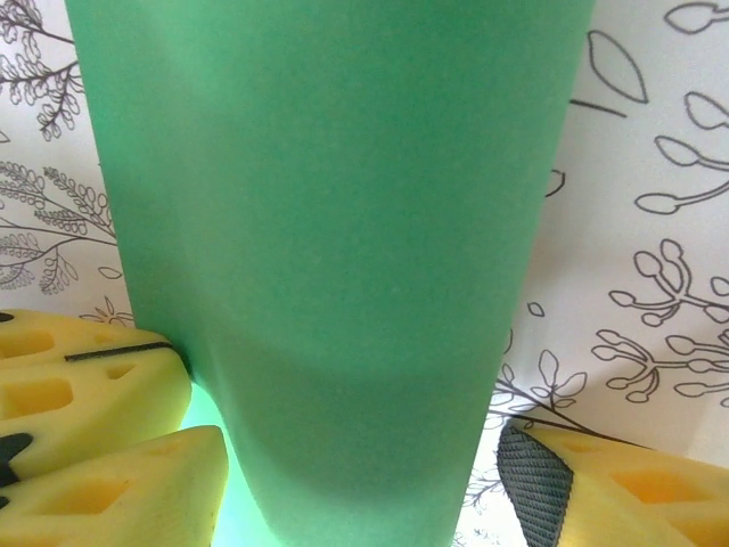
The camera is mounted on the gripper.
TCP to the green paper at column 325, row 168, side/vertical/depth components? left 0.7 centimeters, then up 5.9 centimeters, then back 0.7 centimeters
